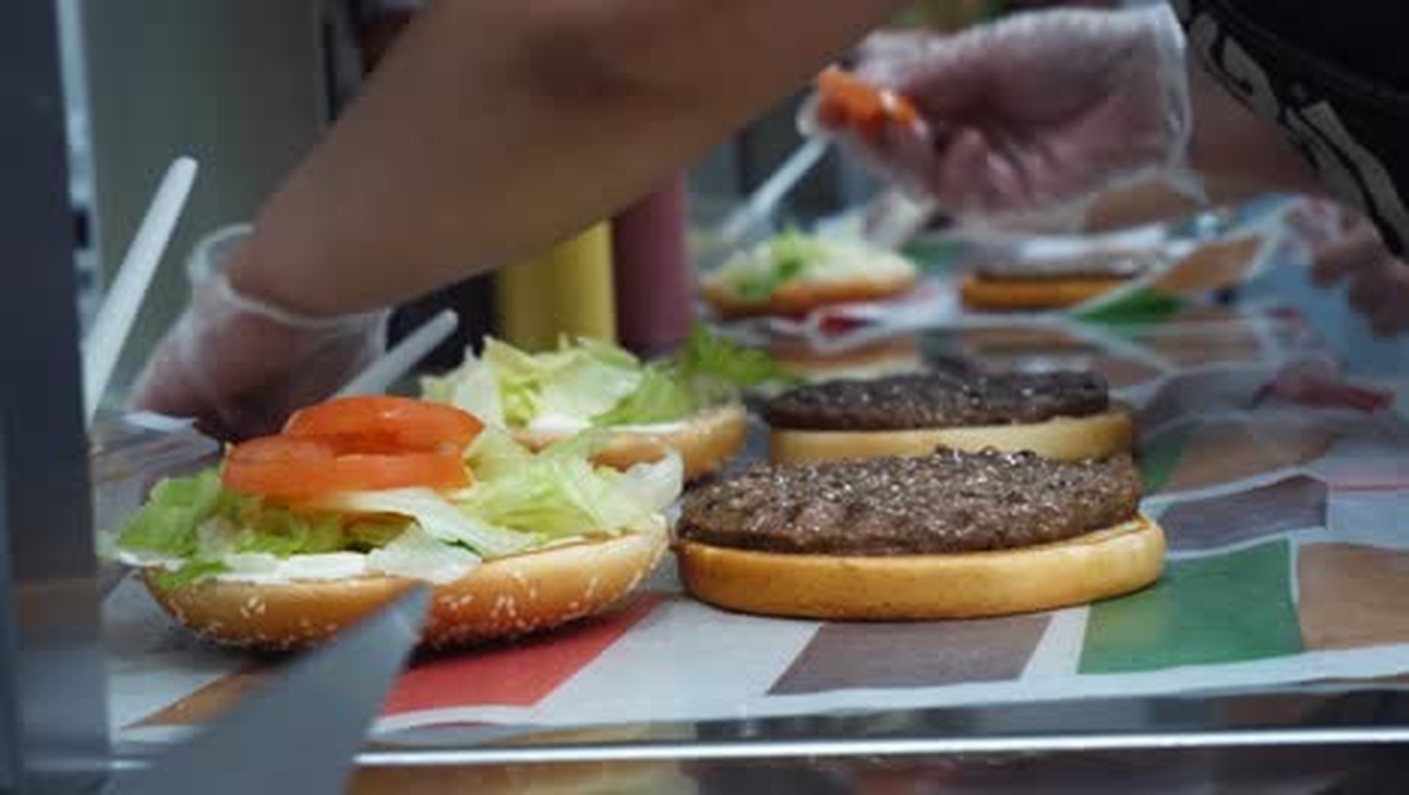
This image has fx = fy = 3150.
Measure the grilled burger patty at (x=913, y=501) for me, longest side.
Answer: About 0.114m
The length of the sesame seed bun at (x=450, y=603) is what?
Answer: About 0.115m
